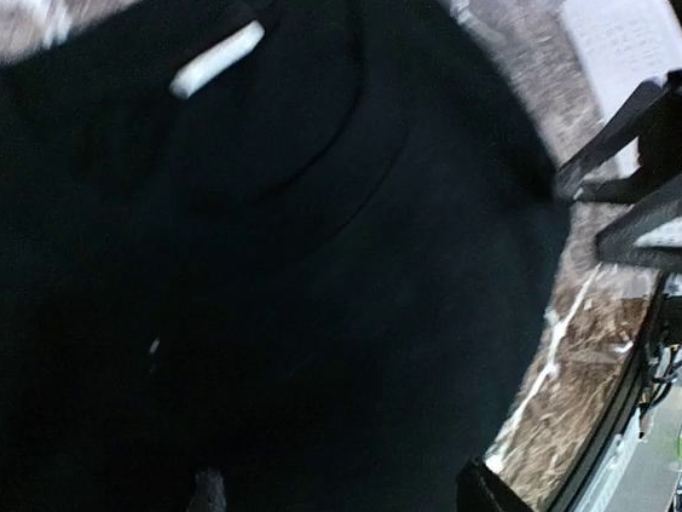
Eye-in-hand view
Tell me the distance between the camera and the surface at (177, 268). Answer in mm. Answer in a sentence.

The depth is 108 millimetres.

Please report how much more distance separates the camera from the surface at (656, 481) than from the surface at (227, 349). Answer in mm. Tell me briefly.

320 millimetres farther.

Which lies at the greater depth: the surface at (377, 413) or the surface at (82, 396)? Tell me briefly.

The surface at (377, 413).

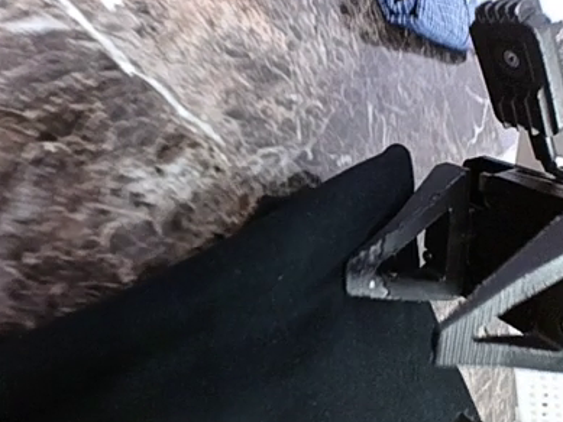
Tell me the distance between the camera and the surface at (180, 218). Answer in mm. Answer in a sentence.

The depth is 150 millimetres.

Please report how much more distance separates the camera from the surface at (284, 3) than from the surface at (236, 343). Answer in mm. Tell me briefly.

76 millimetres farther.

Which lies at the greater depth: the surface at (337, 360) or the surface at (175, 184)? Tell me briefly.

The surface at (337, 360).

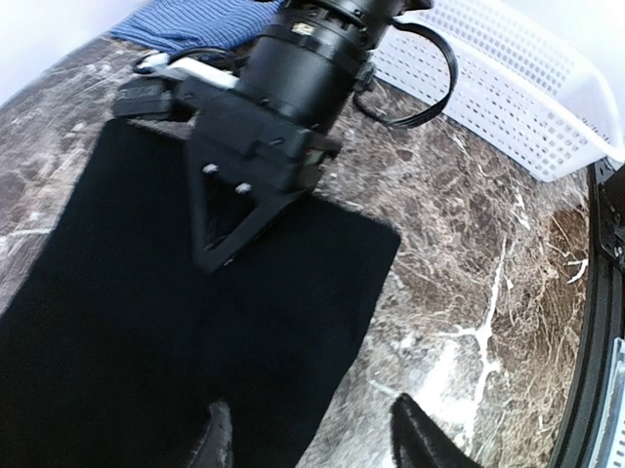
Tell me the distance between the camera and the surface at (72, 348). Answer in mm. Answer in a sentence.

The depth is 182 millimetres.

Which lies at the greater depth: the surface at (574, 331) or the surface at (526, 419)? Tell me briefly.

The surface at (574, 331).

